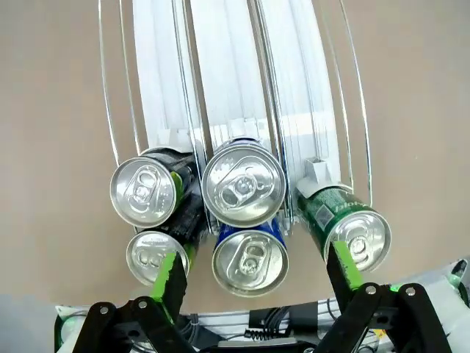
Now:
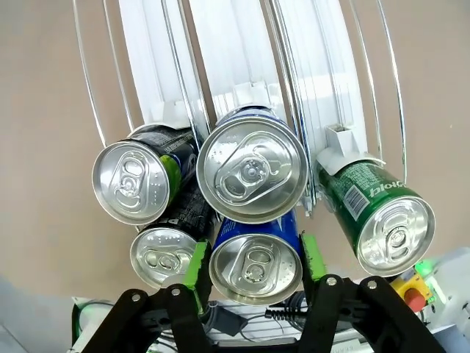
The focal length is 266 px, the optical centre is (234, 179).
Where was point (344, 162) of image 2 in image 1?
[317, 188]
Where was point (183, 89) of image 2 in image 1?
[185, 119]
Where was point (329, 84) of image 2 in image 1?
[309, 122]
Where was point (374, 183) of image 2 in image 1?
[340, 202]
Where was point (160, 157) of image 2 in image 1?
[170, 172]
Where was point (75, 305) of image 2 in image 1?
[58, 316]
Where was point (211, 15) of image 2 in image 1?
[214, 57]
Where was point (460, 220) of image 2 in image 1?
[430, 246]
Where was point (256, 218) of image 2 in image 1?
[246, 223]
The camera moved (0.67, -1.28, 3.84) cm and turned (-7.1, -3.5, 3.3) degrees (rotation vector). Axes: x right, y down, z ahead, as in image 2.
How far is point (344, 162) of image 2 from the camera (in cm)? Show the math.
Match in image 1: (317, 188)
Lens distortion: too large to triangulate
Depth by eye ≈ 18.7 cm
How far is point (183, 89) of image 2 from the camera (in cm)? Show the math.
Match in image 1: (185, 119)
Lens distortion: too large to triangulate
Depth by eye ≈ 23.8 cm
